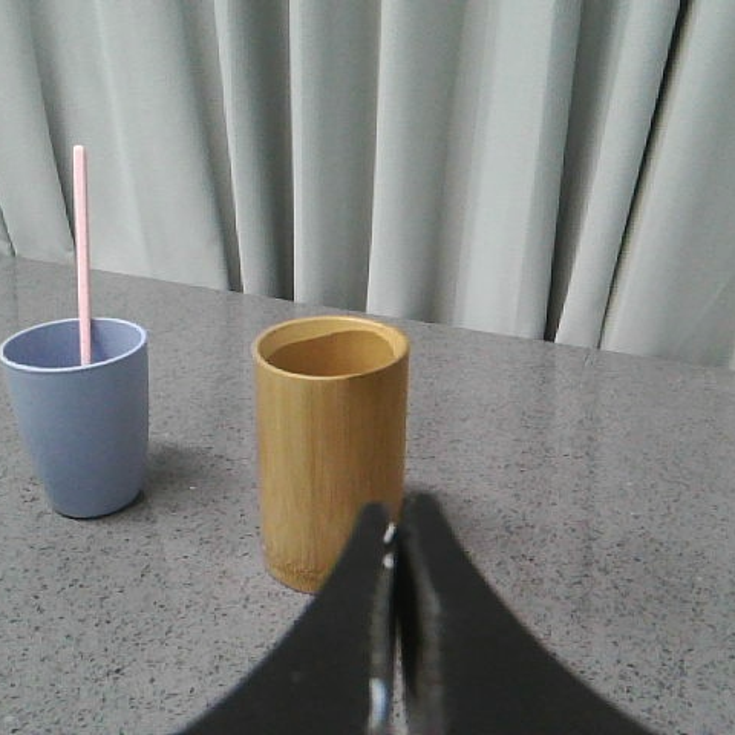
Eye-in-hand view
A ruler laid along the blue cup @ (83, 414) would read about 0.119 meters.
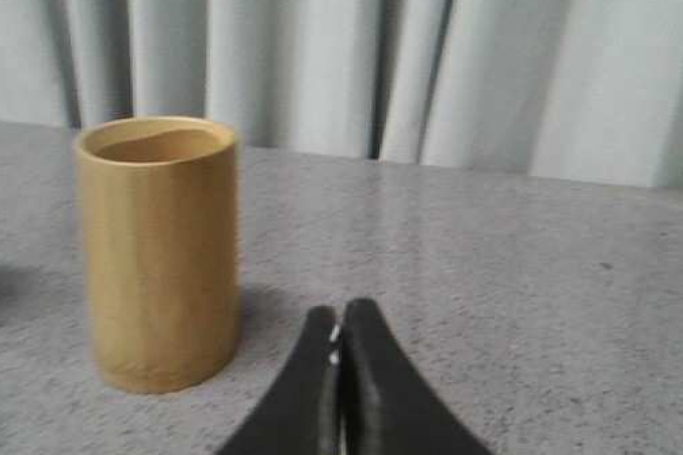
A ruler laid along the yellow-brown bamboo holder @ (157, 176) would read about 0.149 meters.
